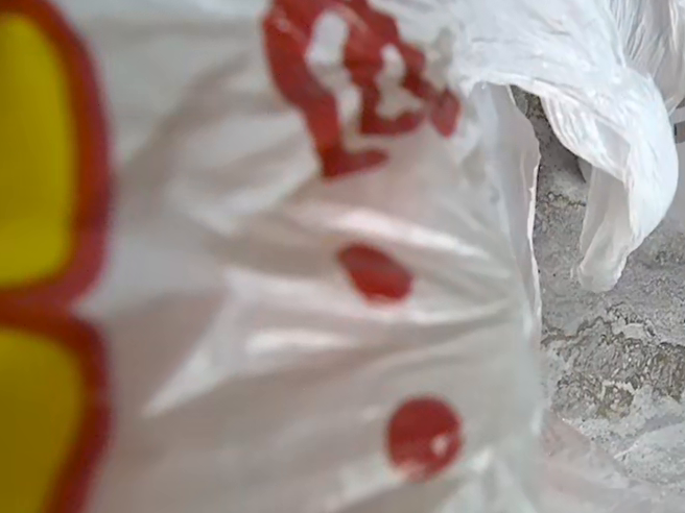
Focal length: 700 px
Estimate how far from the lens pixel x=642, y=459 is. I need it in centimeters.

30.3

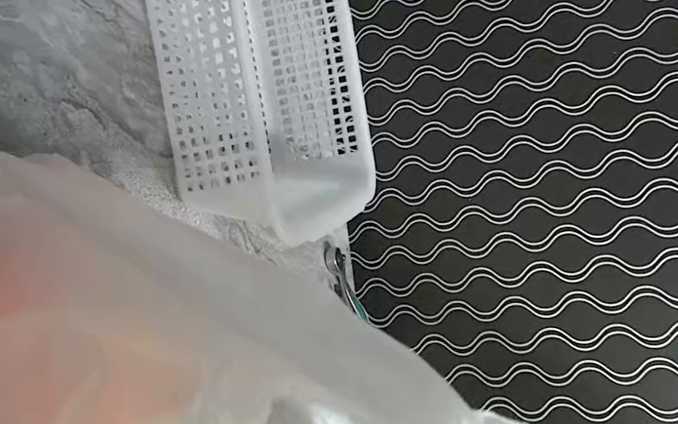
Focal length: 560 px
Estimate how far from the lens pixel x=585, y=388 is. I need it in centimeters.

75.3

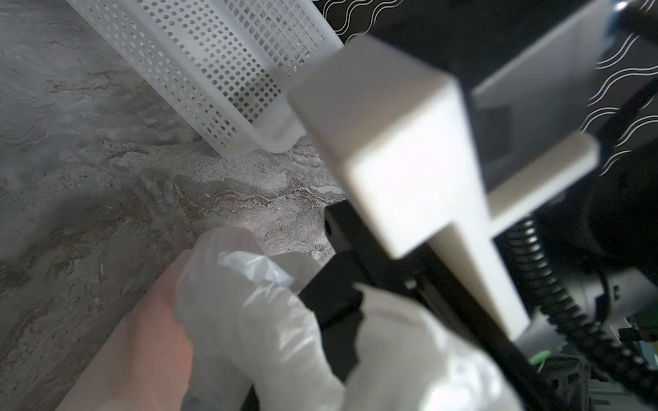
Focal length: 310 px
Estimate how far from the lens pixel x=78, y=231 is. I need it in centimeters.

25.2

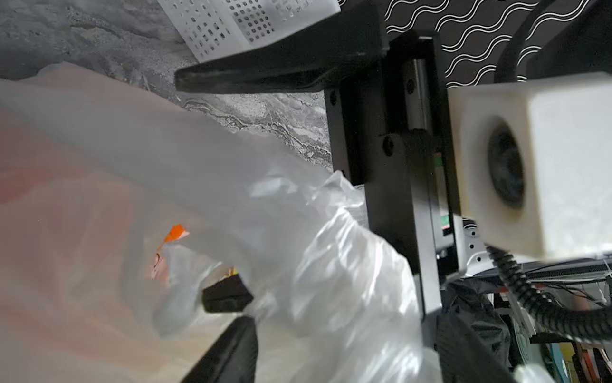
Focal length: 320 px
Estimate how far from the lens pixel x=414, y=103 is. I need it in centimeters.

12.7

